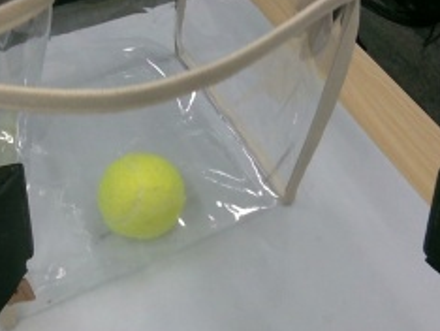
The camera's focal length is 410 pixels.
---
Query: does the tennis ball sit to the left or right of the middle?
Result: left
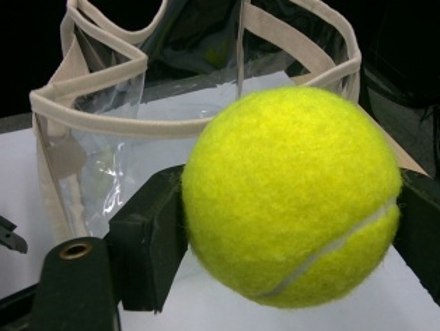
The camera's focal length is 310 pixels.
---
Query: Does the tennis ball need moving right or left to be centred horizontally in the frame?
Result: left
